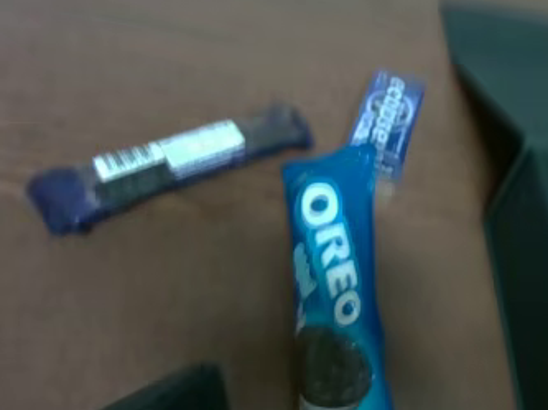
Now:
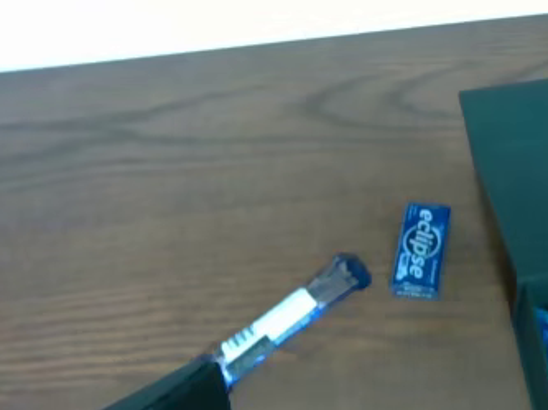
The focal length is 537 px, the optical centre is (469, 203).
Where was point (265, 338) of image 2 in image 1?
[164, 164]
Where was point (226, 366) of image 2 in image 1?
[95, 185]
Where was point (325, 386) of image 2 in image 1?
[232, 249]
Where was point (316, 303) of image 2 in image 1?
[245, 141]
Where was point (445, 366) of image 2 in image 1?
[397, 255]
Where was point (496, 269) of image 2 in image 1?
[467, 167]
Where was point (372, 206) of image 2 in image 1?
[327, 72]
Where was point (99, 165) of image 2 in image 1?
out of view
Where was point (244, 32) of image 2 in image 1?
out of view
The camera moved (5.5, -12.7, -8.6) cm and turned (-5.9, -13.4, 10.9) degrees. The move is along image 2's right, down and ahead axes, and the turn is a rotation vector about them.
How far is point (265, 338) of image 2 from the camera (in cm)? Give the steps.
Match in image 1: (164, 164)
Lens distortion: small
Without the rotation = (164, 164) rotated by (5.9, 13.4, -10.9) degrees = (304, 157)
Shift in y = 157 - 338 = -181 px
Pixels from centre = 157 - 203 = -46 px
Depth = (focal length * move down - pixels from centre * move ahead) / shift = (537 * (-12.7) - (-46) * (-8.6)) / (-181) = (-6819.9 - 395.6) / (-181) = -7215.5 / (-181) = 39.9 cm
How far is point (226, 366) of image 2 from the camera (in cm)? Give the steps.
Match in image 1: (95, 185)
Lens distortion: small
Without the rotation = (95, 185) rotated by (5.9, 13.4, -10.9) degrees = (255, 187)
Shift in y = 187 - 366 = -179 px
Pixels from centre = 187 - 203 = -16 px
Depth = (focal length * move down - pixels from centre * move ahead) / shift = (537 * (-12.7) - (-16) * (-8.6)) / (-179) = (-6819.9 - 137.6) / (-179) = -6957.5 / (-179) = 38.9 cm
